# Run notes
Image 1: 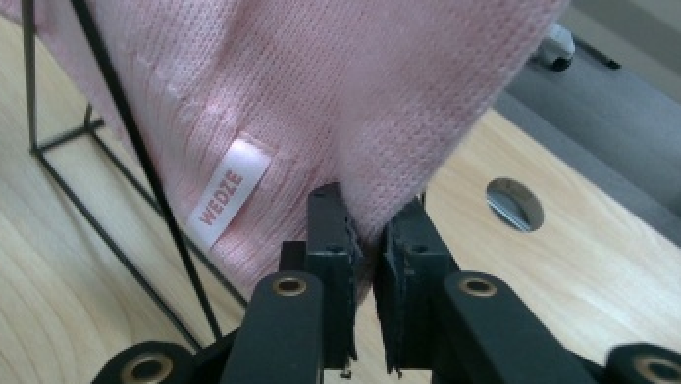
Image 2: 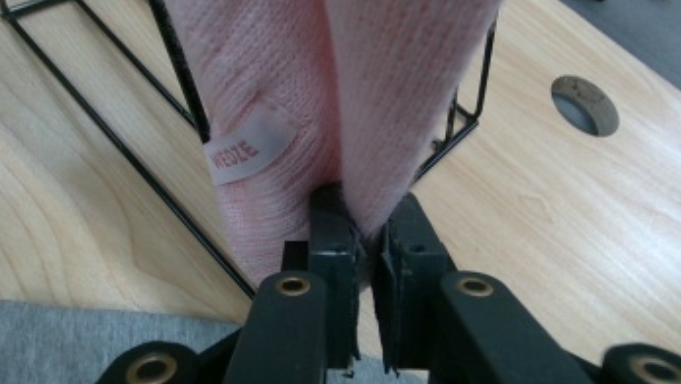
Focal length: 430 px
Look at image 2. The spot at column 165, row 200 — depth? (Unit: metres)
0.176
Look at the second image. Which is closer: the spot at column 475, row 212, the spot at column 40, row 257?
spot at column 40, row 257
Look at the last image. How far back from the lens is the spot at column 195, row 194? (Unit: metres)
0.182
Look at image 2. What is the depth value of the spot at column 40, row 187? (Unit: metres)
0.166
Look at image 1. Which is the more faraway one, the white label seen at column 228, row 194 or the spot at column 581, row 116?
spot at column 581, row 116
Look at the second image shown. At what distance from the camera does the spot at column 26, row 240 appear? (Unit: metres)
0.156
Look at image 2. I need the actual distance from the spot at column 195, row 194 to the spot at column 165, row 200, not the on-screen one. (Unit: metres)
0.012
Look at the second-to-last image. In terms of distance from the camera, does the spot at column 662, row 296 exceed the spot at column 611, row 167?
no
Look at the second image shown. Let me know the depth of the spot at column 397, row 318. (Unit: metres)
0.079
